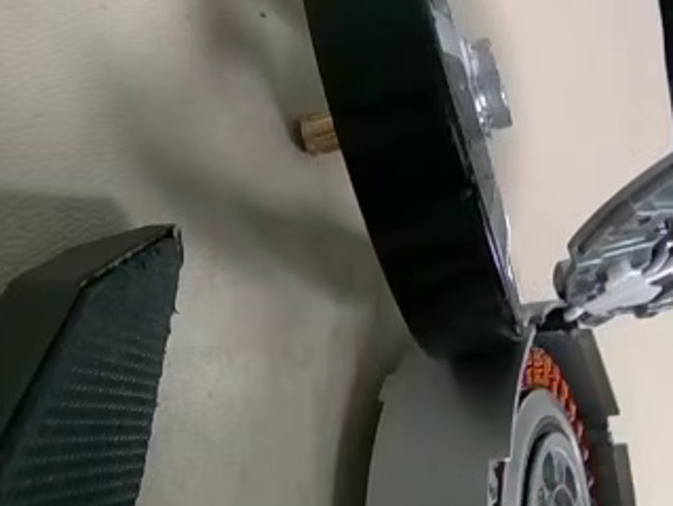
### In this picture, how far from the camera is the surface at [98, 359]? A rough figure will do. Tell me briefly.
Estimated at 78 mm.

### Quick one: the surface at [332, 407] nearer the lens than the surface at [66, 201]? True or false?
False

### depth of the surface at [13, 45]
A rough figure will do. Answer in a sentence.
It's roughly 94 mm from the lens.

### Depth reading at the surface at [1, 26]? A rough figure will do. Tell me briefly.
Around 92 mm.

